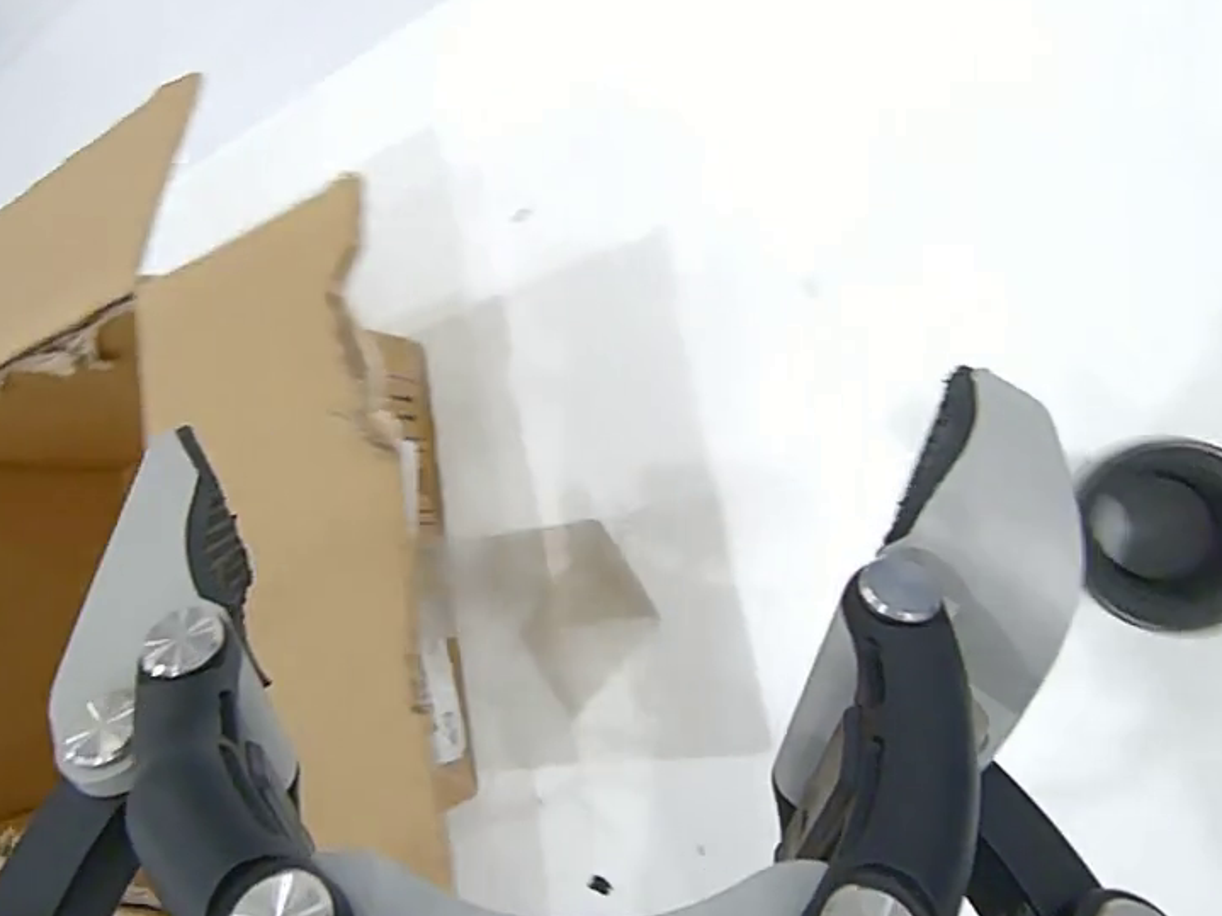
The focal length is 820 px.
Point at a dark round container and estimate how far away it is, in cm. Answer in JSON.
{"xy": [1175, 534], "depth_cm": 21.2}
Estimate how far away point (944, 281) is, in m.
0.31
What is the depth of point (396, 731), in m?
0.23
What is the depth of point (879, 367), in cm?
32.1
